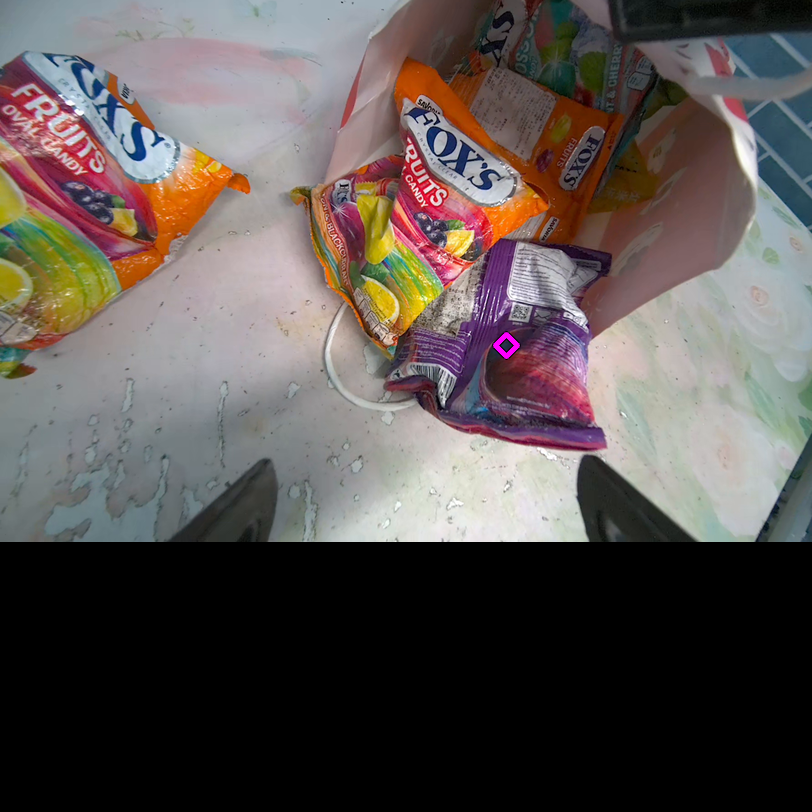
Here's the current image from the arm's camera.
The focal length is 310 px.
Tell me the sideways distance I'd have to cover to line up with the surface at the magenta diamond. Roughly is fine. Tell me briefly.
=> It's 2 inches right.
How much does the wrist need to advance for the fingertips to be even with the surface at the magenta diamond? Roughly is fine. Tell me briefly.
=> About 3 inches.
